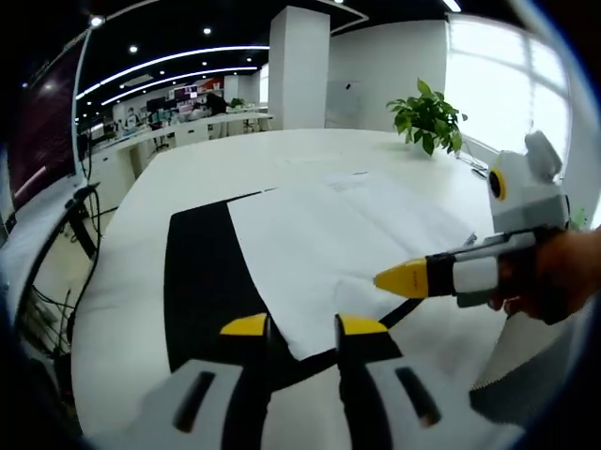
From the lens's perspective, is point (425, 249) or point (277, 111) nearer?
point (425, 249)

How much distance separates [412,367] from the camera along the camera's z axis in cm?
4.8

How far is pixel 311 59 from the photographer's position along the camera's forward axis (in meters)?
2.101

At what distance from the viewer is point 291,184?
41.0 cm

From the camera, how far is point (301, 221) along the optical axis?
0.292 meters

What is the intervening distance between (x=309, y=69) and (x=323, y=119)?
86.4 centimetres

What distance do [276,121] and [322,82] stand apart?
945mm

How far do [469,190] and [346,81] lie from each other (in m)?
3.256

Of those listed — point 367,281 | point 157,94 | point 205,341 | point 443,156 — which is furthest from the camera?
point 157,94

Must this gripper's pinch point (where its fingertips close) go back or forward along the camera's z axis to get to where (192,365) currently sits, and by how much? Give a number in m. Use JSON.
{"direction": "back", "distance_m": 0.065}

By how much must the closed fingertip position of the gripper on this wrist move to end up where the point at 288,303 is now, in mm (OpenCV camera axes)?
(-17, 18, 67)

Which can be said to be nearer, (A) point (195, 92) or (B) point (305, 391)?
(B) point (305, 391)

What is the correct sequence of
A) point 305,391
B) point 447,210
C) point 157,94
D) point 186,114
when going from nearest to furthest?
point 305,391, point 447,210, point 186,114, point 157,94

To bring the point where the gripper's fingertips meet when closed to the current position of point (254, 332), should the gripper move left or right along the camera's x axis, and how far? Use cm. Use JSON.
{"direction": "left", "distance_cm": 2.8}

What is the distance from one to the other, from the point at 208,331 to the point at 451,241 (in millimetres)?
343

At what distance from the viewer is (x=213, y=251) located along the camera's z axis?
24.0 centimetres

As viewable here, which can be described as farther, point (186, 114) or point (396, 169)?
point (186, 114)

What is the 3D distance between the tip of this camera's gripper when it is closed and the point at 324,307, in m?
0.068

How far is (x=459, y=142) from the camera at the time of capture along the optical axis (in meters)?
0.680

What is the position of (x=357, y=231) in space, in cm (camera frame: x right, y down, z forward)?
(7.6, 0.8, 27.1)

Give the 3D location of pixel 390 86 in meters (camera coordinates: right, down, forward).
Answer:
(1.243, -1.978, 2.108)

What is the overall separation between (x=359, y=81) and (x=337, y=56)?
85.0cm

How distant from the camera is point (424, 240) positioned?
25.1 cm

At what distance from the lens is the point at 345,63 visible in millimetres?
2574

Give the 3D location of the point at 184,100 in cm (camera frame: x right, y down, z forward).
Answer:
(-277.8, -292.1, 333.5)

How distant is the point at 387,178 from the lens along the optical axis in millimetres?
452

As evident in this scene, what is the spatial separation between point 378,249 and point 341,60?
153.50 inches
